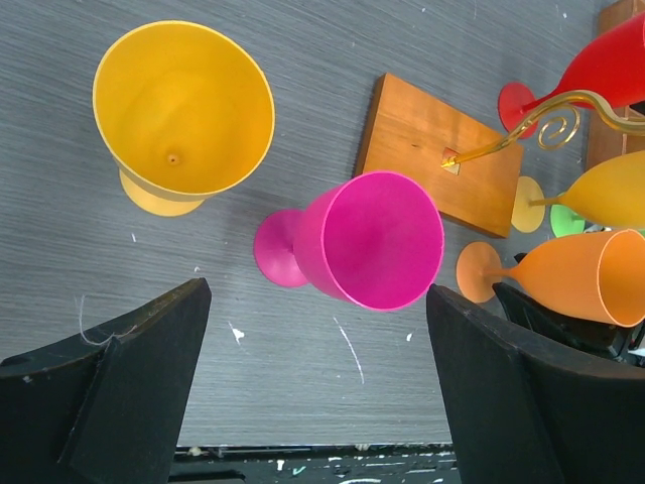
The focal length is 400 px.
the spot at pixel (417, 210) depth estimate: 0.26 m
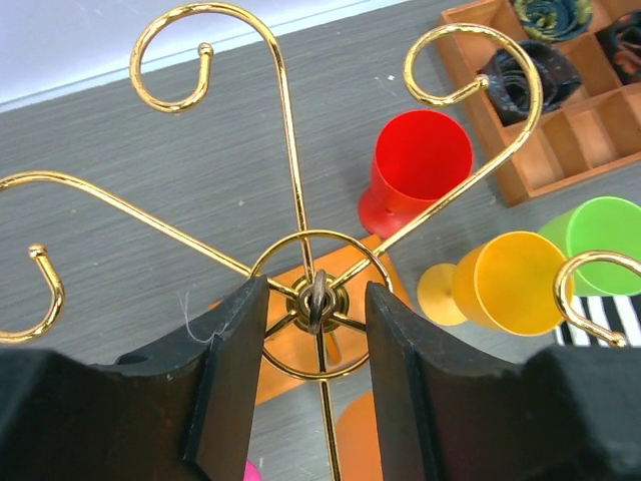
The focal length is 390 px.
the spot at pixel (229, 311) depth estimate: 0.11 m
